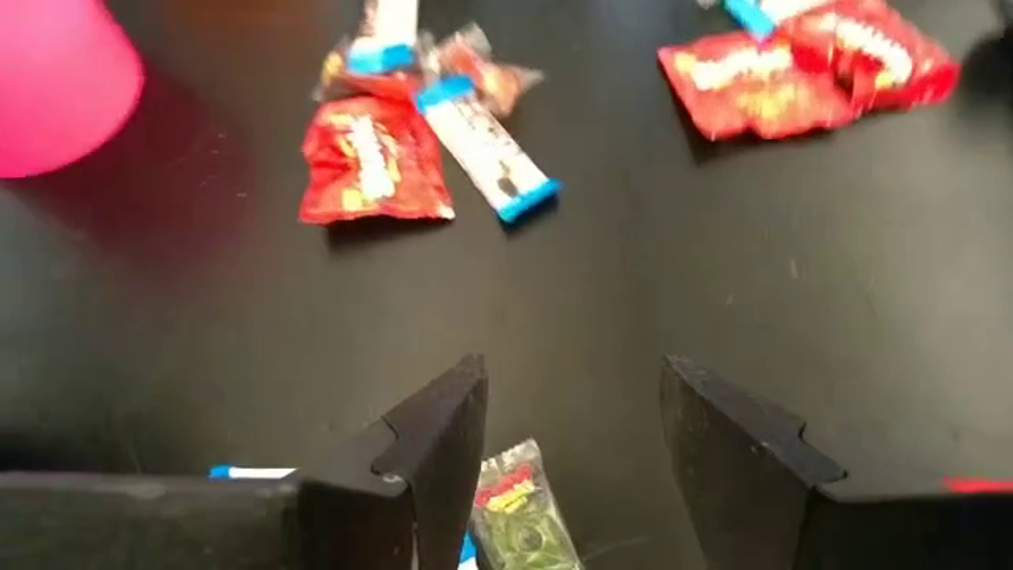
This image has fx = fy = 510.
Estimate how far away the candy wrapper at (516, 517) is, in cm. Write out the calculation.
Real size ≈ 3.3 cm
Edges: (476, 533), (554, 504)
Apparent size = sqrt((554 - 476)^2 + (533 - 504)^2) = 83 px
Distance from the camera = focal length * real size / apparent size = 510 * 3.3 / 83 = 20.3 cm
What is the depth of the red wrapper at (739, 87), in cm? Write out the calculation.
Real size ≈ 8.5 cm
Edges: (680, 98), (829, 72)
Apparent size = sqrt((829 - 680)^2 + (98 - 72)^2) = 151 px
Distance from the camera = focal length * real size / apparent size = 510 * 8.5 / 151 = 28.7 cm
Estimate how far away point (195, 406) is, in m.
0.226
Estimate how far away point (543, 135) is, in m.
0.274
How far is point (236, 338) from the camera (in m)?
0.237
